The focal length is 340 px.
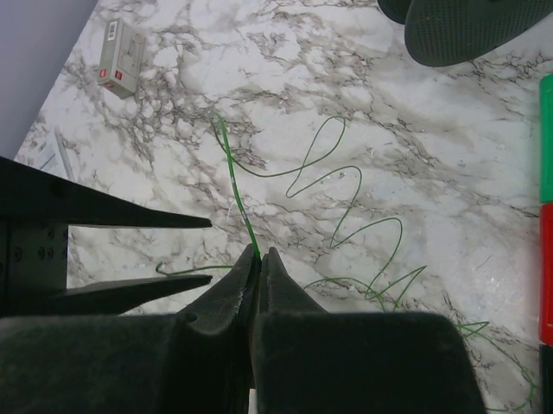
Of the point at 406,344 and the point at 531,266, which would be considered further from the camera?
the point at 531,266

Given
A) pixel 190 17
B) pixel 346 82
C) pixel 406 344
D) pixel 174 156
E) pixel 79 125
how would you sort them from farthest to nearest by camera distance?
pixel 79 125, pixel 190 17, pixel 174 156, pixel 346 82, pixel 406 344

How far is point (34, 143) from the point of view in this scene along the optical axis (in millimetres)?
691

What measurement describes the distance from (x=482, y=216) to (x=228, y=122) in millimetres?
349

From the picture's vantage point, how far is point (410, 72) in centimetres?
40.0

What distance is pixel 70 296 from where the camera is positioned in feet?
0.45

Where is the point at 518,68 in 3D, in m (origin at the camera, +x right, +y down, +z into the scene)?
(0.254, -0.149, 0.354)

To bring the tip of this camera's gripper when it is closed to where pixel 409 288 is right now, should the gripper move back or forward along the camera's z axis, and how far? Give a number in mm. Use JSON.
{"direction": "forward", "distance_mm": 212}

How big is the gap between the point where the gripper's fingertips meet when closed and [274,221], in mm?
290

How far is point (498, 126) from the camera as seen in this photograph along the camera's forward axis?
0.35 meters

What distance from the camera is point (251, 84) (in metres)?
0.49

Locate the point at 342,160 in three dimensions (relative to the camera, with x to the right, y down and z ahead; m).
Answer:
(0.078, -0.060, 0.416)

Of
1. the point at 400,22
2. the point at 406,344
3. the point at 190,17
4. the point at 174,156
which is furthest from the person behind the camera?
the point at 190,17

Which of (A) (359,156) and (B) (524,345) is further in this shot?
(A) (359,156)

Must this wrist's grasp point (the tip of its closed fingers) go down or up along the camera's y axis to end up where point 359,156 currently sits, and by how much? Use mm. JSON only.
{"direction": "up", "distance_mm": 83}

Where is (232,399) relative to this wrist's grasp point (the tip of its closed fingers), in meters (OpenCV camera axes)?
(-0.003, 0.017, -0.084)

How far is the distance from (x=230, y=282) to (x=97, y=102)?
0.66 m

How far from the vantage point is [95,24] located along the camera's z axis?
2.222 ft

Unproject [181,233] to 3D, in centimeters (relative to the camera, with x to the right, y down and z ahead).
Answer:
(-14.4, 3.5, 49.8)

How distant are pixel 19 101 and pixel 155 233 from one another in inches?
19.26

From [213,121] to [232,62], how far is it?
9.6 cm

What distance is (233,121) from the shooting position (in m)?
0.49

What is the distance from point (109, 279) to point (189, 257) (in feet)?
0.53

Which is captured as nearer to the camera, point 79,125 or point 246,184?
point 246,184

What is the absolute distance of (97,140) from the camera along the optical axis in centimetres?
61.2

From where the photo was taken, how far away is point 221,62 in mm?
523

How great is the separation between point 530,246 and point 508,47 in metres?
0.21
